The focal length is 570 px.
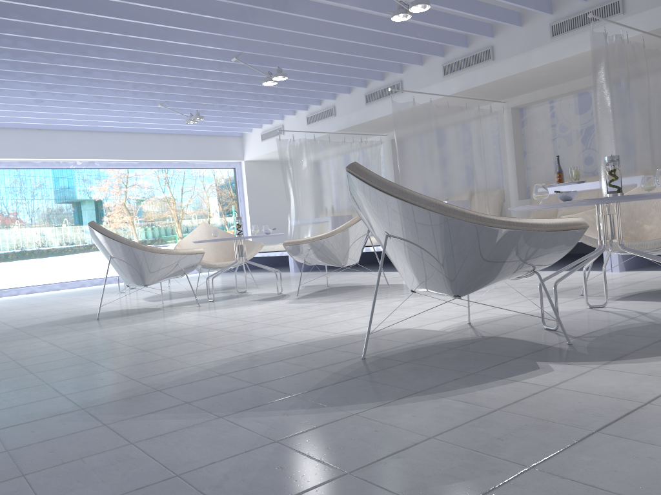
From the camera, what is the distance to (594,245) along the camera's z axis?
3194 millimetres

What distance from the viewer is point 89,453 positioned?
1.42m

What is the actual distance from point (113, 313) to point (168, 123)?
201 inches

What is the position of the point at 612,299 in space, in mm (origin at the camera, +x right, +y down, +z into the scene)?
(1523, 281, 3093)

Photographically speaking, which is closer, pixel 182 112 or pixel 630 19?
pixel 630 19

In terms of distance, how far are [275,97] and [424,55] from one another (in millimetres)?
2287

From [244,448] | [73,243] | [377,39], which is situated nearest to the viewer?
[244,448]

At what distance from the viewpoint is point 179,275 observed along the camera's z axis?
469 centimetres

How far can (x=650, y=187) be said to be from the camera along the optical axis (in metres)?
2.63

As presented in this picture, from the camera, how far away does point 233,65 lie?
21.8 feet

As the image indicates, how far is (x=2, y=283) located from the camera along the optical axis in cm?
978

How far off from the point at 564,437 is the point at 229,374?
126 cm

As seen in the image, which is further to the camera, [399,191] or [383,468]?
[399,191]

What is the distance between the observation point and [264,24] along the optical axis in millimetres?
5266

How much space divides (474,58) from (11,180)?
7994mm

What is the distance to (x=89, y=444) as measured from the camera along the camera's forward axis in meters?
1.49

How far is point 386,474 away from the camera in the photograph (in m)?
1.14

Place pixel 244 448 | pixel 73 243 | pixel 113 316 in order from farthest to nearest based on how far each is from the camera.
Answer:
pixel 73 243
pixel 113 316
pixel 244 448

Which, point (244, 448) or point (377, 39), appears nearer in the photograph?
point (244, 448)

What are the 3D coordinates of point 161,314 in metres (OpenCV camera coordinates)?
(-1.26, 0.51, 4.29)

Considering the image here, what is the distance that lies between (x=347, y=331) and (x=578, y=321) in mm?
1060

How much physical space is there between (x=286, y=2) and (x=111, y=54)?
200cm

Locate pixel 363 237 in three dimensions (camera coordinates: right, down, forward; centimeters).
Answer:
(28, -8, 481)
